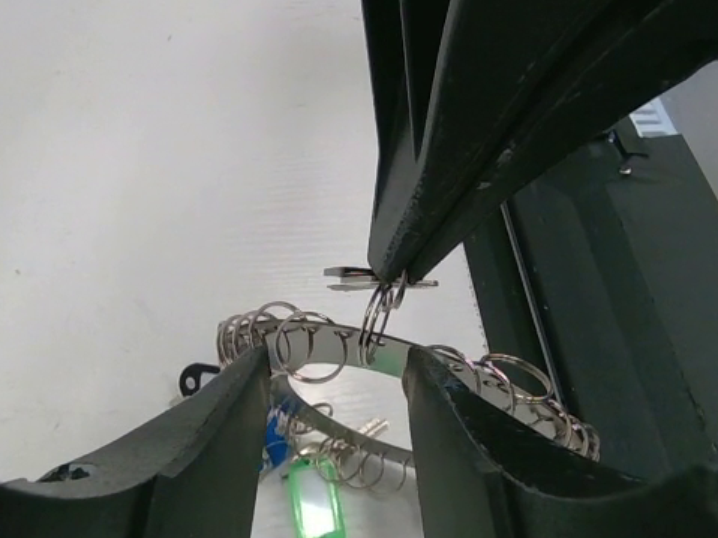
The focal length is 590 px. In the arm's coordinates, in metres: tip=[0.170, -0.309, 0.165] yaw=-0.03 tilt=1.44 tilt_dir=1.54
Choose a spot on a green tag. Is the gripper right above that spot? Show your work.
Green tag: at (317, 510)
Where the gripper would land: (328, 499)
Offset right in the picture ≈ -0.006 m
Offset up in the picture ≈ -0.005 m
Picture right, in the arm's axes = (cos(yaw), sin(yaw)) = (cos(-0.03), sin(-0.03)) = (1.000, -0.030)
Picture up, in the arm's axes = (-sin(yaw), cos(yaw)) = (0.030, 1.000)
Move = offset right · picture right + offset up · picture up = -0.006 · (1.000, -0.030) + (-0.005) · (0.030, 1.000) = (-0.006, -0.005) m
Goal = tip + move = (0.170, -0.309) + (-0.006, -0.005) = (0.164, -0.314) m
Distance to move = √((-0.006)² + (-0.005)²) = 0.008 m
Lined up (within 0.02 m)? 0.008 < 0.02, so yes
